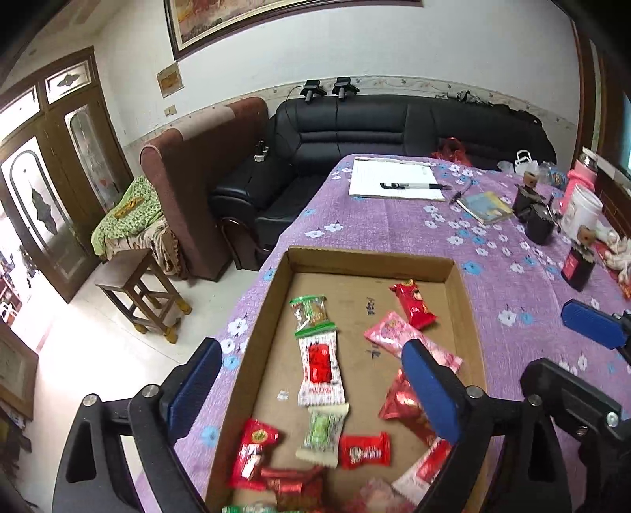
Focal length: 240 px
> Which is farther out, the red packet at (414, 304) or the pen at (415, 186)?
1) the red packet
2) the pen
2
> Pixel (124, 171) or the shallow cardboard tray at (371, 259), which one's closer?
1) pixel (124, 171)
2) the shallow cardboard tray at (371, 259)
2
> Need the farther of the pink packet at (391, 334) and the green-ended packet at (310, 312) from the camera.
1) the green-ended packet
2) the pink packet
1
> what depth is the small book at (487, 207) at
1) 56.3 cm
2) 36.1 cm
2
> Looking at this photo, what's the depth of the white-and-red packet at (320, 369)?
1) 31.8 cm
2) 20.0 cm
2
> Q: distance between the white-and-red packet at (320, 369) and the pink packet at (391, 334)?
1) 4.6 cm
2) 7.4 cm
2
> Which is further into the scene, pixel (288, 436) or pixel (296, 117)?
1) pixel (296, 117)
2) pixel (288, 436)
1
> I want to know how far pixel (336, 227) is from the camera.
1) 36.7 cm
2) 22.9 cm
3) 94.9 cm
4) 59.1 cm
1
